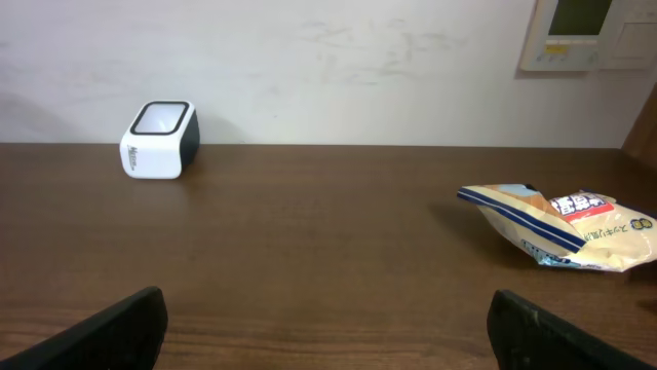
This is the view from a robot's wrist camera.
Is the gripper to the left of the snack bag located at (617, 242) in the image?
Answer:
yes
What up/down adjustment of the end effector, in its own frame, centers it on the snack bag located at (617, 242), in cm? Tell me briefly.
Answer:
Move 11.9 cm down.
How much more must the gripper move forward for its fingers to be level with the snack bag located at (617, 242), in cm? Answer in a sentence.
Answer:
Moving straight along its axis, the tool tip reaches the level of the snack bag located at (617, 242) after 20.7 cm.
